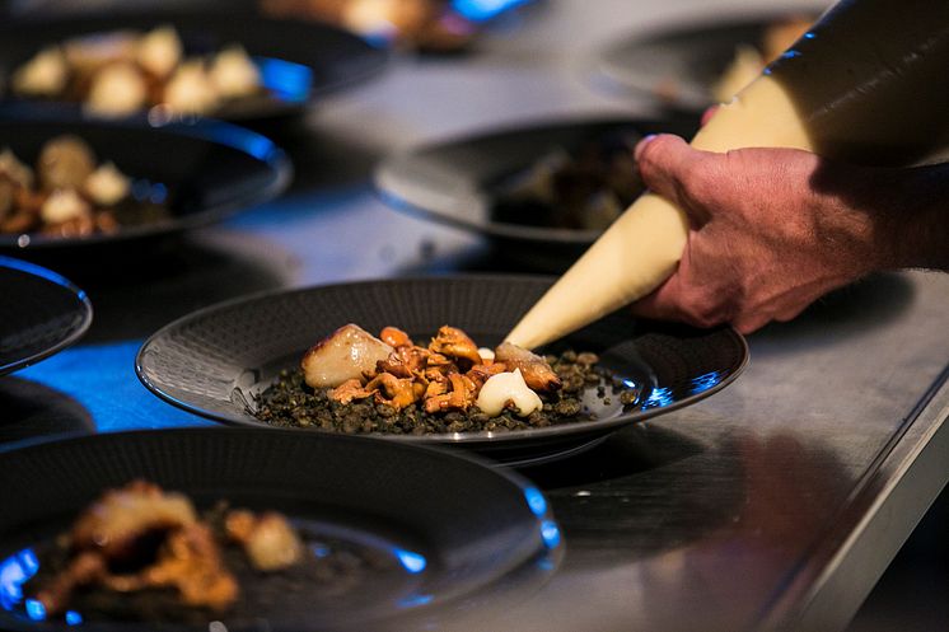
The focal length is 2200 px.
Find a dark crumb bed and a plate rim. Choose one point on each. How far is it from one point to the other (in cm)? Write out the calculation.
Dark crumb bed: at (415, 420), depth ~ 102.8 cm
Plate rim: at (435, 436), depth ~ 98.4 cm
Offset in the image plane ~ 1.2 cm
Depth offset = 102.8 - 98.4 = 4.4 cm
Distance = sqrt(offset in the image plane**2 + depth offset**2) = sqrt(1.2**2 + 4.4**2) = 4.6 cm
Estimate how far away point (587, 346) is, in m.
1.161
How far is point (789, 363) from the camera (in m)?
1.192
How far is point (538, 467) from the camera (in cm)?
103.6
